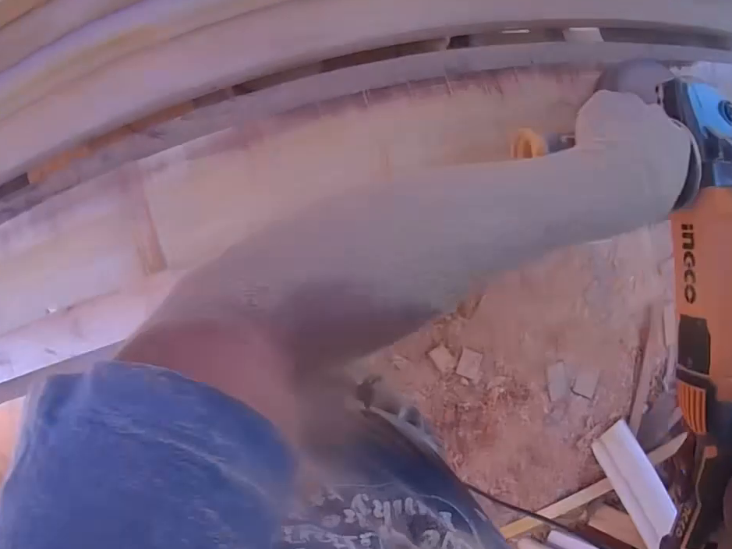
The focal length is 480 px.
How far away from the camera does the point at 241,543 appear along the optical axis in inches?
5.09

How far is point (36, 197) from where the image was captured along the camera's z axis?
0.411 metres

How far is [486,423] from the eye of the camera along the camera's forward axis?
138.3 centimetres

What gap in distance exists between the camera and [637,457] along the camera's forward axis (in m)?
1.312

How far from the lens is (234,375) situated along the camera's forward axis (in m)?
0.161

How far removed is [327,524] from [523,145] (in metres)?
0.254

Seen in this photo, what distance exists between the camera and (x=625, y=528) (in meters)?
1.301

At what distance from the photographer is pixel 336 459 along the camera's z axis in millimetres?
317

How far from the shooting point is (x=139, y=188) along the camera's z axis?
35.9 centimetres

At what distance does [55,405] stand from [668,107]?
0.459 m

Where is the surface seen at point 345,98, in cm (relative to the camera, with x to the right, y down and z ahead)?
(-1.3, -14.5, 37.5)

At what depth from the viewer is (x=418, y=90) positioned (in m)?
0.380

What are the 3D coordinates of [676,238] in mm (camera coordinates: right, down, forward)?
(262, -41, 344)

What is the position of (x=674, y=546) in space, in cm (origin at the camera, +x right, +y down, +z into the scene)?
(32.2, 24.9, 34.8)
